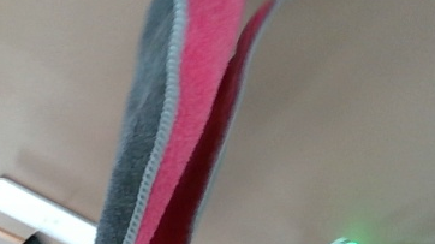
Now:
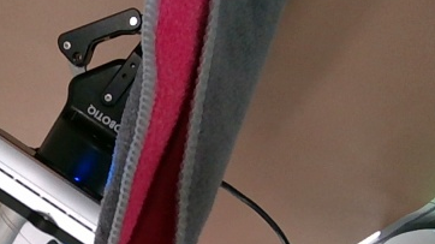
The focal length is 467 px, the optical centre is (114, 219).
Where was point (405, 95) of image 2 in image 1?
[323, 144]
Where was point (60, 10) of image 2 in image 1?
[25, 13]
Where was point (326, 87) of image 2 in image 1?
[258, 126]
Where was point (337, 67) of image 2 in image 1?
[269, 110]
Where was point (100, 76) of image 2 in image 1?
moved
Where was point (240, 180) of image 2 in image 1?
hidden
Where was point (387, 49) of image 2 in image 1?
[312, 102]
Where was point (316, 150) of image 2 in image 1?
[244, 182]
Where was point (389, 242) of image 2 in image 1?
out of view
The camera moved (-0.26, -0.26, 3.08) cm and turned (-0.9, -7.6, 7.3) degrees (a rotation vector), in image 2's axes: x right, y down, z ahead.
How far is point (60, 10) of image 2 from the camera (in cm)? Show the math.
In image 1: (25, 13)
Lens distortion: small
Corrected for the turn = (25, 13) rotated by (0.9, 7.6, -7.3) degrees = (62, 17)
Disparity in y = 17 − 10 = 7 px, too small to triangulate
Depth ≈ 60.1 cm
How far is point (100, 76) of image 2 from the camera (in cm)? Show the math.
In image 1: it moved, so can't triangulate
Depth ≈ 32.4 cm
